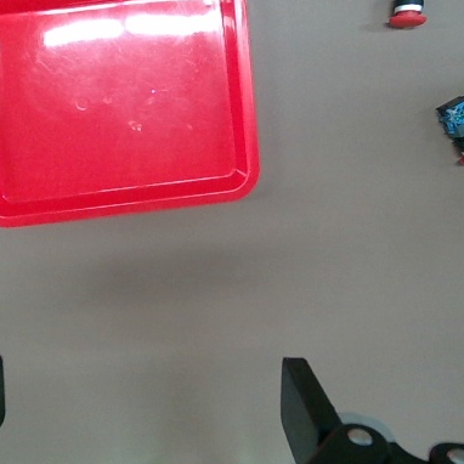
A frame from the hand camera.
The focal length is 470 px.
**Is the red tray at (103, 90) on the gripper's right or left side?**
left

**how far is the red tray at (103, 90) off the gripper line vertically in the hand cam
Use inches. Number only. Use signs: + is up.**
+6

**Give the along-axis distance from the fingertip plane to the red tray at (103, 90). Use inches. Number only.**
16

